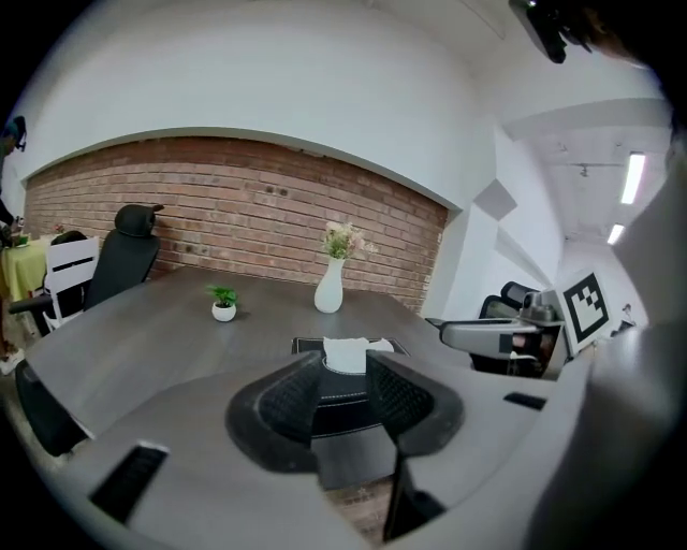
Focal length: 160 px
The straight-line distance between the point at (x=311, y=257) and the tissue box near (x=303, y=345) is 634 mm.
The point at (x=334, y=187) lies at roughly 776 mm from the camera.
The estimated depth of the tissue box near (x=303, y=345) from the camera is 238 mm.
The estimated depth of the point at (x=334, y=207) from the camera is 803 mm.
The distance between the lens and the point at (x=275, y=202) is 715 mm.
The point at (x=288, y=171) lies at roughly 693 mm from the camera.
